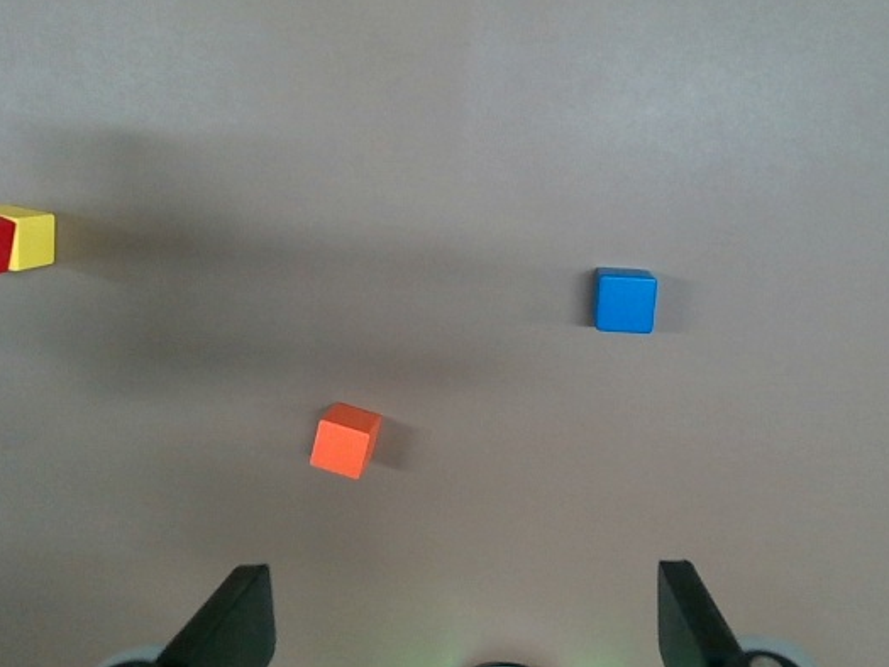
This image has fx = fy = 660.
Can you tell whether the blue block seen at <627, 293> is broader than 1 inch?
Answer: Yes.
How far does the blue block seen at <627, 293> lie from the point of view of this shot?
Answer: 22.3 inches.
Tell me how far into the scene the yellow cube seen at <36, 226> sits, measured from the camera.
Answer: 24.0 inches.
